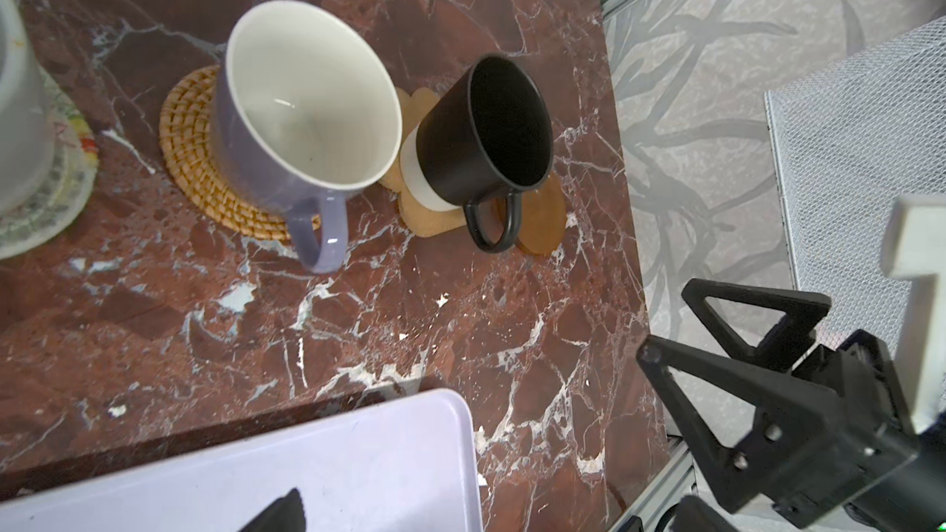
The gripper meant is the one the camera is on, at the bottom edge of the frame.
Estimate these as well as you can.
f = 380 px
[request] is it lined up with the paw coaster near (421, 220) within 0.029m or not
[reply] nope
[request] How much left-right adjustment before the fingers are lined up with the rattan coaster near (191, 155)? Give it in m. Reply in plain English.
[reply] The arm's lateral step to align the jaws with the rattan coaster near (191, 155) is 0.173m to the left.
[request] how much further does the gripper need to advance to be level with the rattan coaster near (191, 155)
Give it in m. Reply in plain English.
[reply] To be level with the rattan coaster near (191, 155), the gripper must still advance 0.181m.
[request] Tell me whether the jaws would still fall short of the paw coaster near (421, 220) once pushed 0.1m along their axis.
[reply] yep
